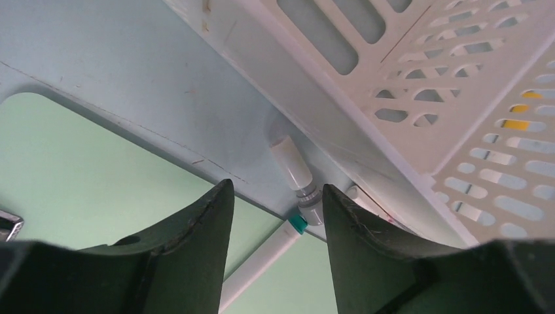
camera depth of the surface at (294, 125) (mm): 162
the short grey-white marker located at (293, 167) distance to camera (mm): 159
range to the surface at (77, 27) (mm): 125
